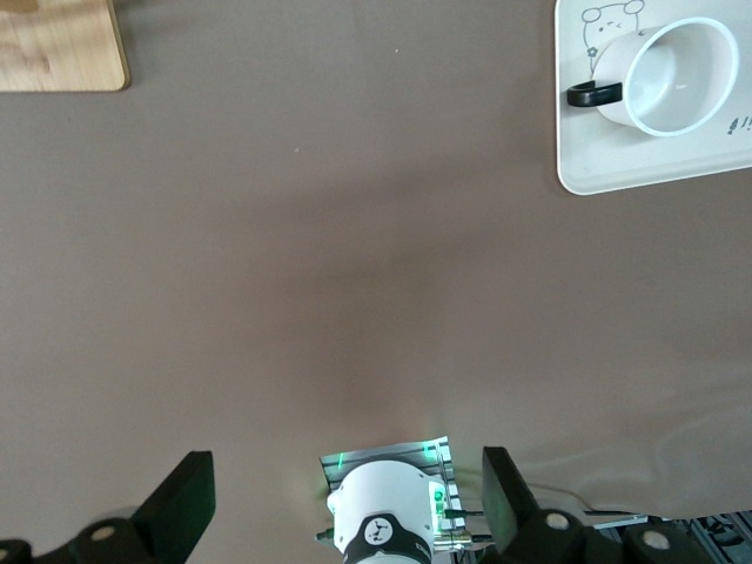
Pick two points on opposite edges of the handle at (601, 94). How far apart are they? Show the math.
Physical size ~ 4.9 cm
Opposite edges: (566, 94), (622, 94)
Apparent size = 622 - 566 = 56 px
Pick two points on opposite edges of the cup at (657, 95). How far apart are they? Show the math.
Physical size ~ 9.5 cm
Opposite edges: (641, 31), (668, 135)
Apparent size = sqrt((668 - 641)**2 + (135 - 31)**2) = 107 px
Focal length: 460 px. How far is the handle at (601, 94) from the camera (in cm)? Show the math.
Depth = focal length * physical size / apparent size = 460 * 4.9 / 56 = 40.2 cm
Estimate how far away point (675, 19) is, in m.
0.45
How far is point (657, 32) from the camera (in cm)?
37.6
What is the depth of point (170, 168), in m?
0.50
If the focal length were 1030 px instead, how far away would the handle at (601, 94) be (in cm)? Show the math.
Depth = focal length * physical size / apparent size = 1030 * 4.9 / 56 = 90.1 cm
